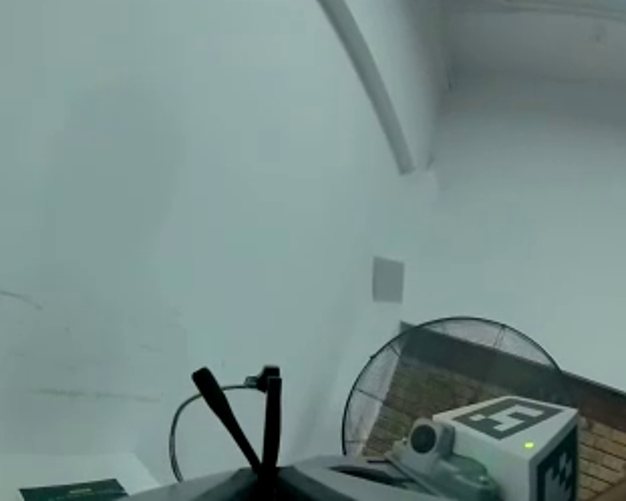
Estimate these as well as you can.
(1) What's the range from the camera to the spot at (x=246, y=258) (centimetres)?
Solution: Approx. 76.5 centimetres.
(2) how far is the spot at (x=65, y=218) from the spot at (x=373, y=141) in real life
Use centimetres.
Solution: Approx. 115.0 centimetres.
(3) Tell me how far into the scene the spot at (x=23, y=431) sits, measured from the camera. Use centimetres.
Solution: Approx. 32.2 centimetres.
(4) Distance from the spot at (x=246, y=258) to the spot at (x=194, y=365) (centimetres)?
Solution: Approx. 30.0 centimetres.
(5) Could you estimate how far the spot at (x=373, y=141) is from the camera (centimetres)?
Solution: Approx. 127.8 centimetres.
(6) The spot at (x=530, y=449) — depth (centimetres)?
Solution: Approx. 11.7 centimetres.
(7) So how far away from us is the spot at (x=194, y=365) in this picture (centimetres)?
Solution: Approx. 65.2 centimetres.
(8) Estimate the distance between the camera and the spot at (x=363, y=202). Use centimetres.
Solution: Approx. 127.2 centimetres.
